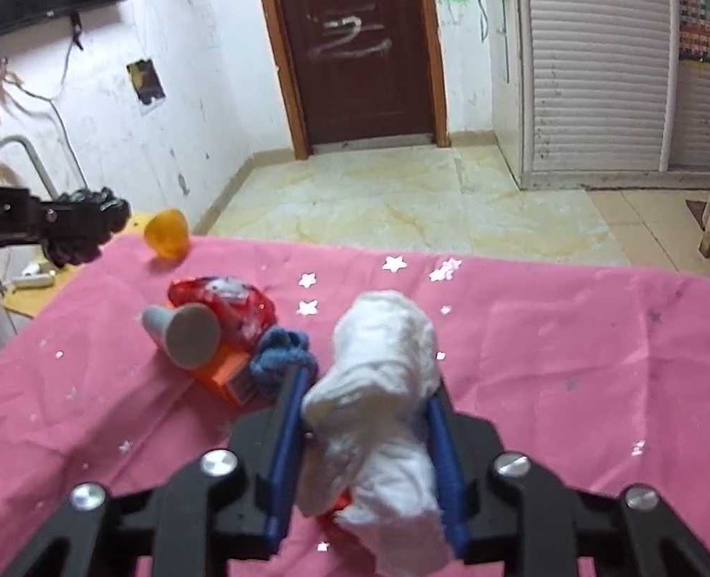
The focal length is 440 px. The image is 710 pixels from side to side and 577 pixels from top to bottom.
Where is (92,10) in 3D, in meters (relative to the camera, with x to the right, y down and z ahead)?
(-0.930, -0.966, 1.097)

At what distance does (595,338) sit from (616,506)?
18.0cm

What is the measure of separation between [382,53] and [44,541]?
2477mm

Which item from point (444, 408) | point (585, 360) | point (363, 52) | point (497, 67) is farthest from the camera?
point (363, 52)

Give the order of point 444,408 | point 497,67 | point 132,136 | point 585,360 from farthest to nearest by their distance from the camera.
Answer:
point 497,67
point 132,136
point 585,360
point 444,408

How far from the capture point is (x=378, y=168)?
7.417ft

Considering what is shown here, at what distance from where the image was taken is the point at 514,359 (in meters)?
0.222

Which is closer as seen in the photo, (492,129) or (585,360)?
(585,360)

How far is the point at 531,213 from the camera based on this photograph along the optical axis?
170.8 cm

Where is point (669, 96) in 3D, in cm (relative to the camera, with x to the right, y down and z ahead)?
(139.6, -84.8, 143.5)

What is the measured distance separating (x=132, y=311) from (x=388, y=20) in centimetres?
226.0

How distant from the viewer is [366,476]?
0.093m

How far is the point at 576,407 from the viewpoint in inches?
7.49

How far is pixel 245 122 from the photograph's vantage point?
2.429 metres

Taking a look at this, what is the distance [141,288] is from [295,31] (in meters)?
2.275

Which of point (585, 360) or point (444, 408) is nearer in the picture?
point (444, 408)

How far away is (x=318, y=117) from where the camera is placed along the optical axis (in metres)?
2.417

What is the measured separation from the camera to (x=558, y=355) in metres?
0.217

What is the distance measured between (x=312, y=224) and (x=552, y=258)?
1.014 meters

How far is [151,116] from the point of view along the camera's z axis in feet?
5.114

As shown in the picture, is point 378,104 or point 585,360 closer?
point 585,360

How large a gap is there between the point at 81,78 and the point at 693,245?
234.2 centimetres

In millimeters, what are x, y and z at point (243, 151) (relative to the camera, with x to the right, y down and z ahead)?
(-669, -815, 2482)
